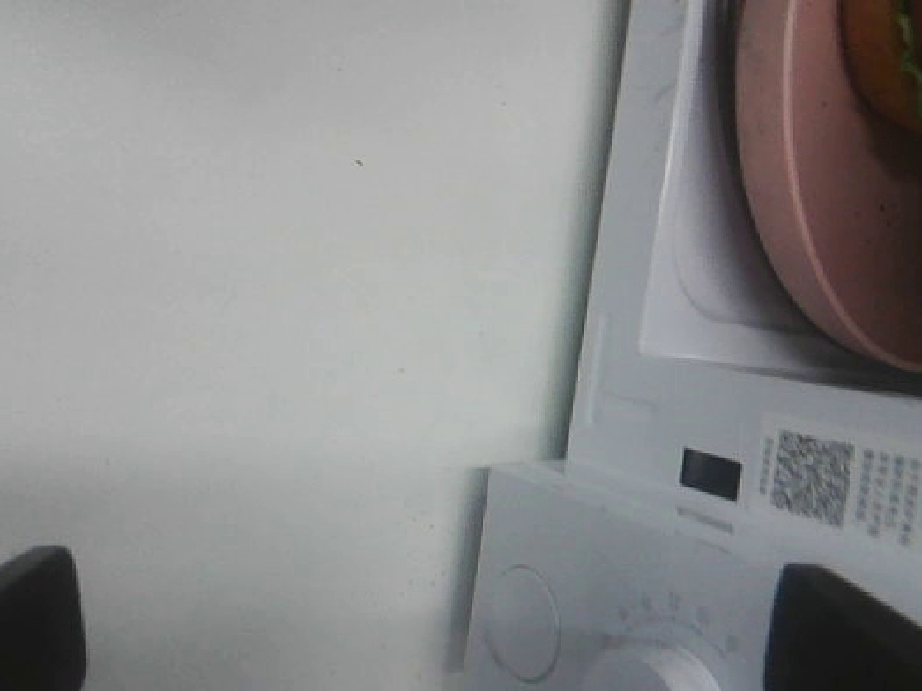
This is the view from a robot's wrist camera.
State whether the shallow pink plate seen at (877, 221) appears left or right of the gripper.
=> Horizontally, the shallow pink plate seen at (877, 221) is offset from the gripper to the right.
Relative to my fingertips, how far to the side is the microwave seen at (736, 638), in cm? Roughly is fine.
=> To line the gripper up with the microwave seen at (736, 638), it needs to move 8 cm to the right.
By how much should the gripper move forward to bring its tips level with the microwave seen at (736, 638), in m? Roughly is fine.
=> The forward distance from the fingertips along the gripper's axis to the microwave seen at (736, 638) is 0.08 m.
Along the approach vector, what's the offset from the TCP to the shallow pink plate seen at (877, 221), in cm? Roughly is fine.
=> The approach-axis offset between the TCP and the shallow pink plate seen at (877, 221) is 23 cm.
